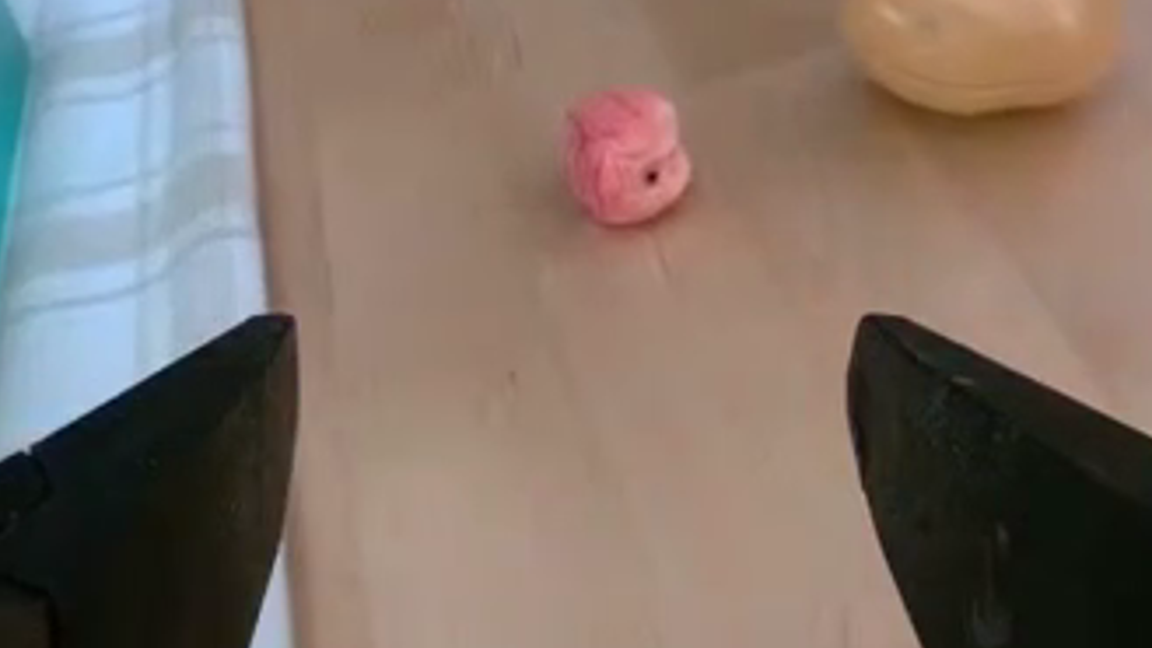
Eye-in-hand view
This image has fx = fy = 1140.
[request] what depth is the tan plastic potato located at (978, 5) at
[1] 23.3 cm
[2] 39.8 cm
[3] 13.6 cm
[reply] 1
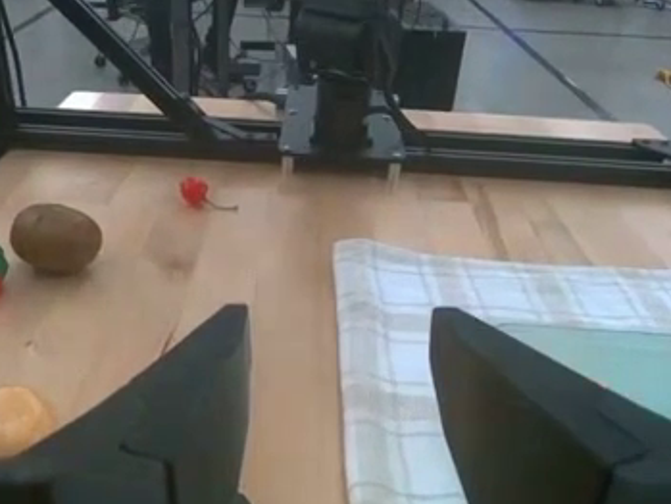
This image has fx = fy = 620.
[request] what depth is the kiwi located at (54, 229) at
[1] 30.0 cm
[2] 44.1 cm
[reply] 2
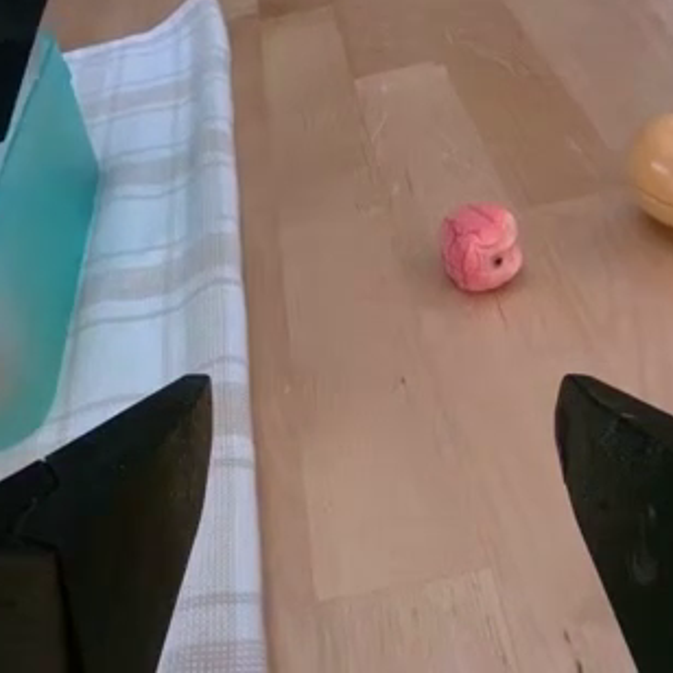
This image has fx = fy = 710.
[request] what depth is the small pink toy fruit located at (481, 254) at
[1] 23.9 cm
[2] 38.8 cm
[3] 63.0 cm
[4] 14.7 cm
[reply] 1
